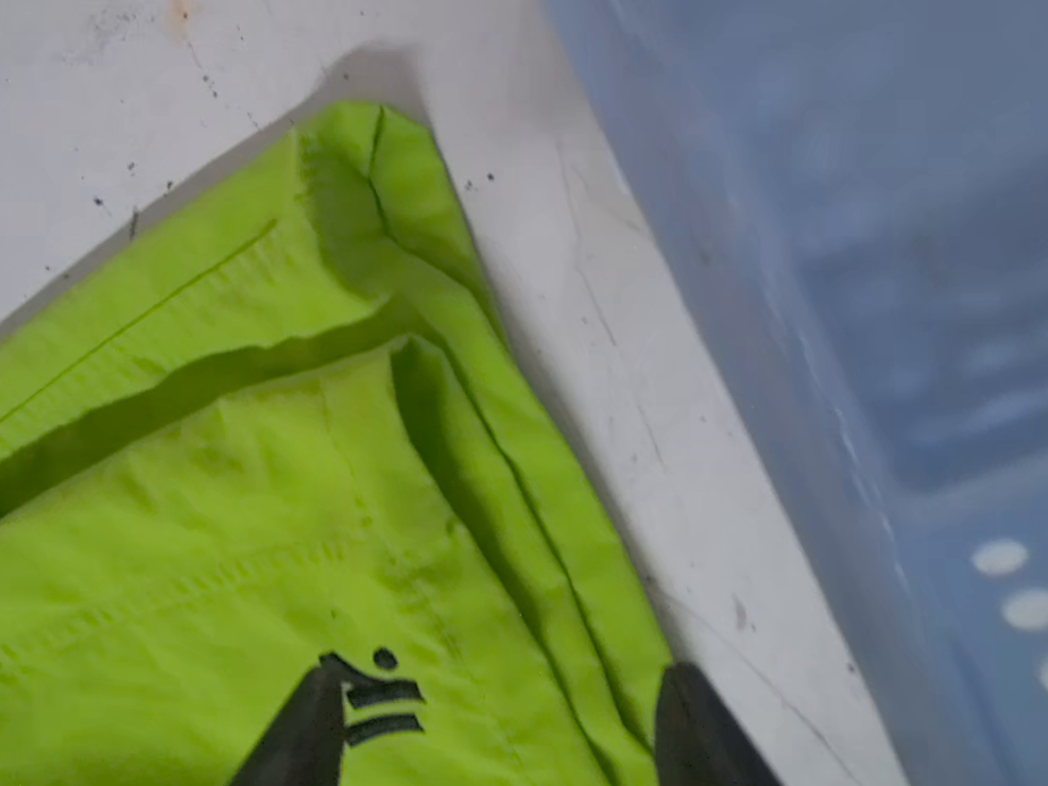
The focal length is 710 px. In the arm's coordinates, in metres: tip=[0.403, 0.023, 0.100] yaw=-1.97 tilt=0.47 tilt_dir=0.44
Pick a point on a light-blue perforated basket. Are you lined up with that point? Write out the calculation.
Light-blue perforated basket: at (1047, 177)
Going straight down, the gripper lands at: (622, 455)
Offset right in the picture: about 0.079 m
Offset up in the picture: about 0.064 m
Picture right, in the arm's axes = (cos(yaw), sin(yaw)) = (cos(-1.97), sin(-1.97)) = (-0.389, -0.921)
Picture up, in the arm's axes = (-sin(yaw), cos(yaw)) = (0.921, -0.389)
Move = offset right * picture right + offset up * picture up = 0.079 * (-0.389, -0.921) + 0.064 * (0.921, -0.389) = (0.028, -0.098) m
New position = tip + move = (0.403, 0.023) + (0.028, -0.098) = (0.431, -0.075) m
Length of the move = sqrt(0.028^2 + (-0.098)^2) = 0.102 m
Lined up (within 0.02 m)? 0.102 >= 0.02, so no
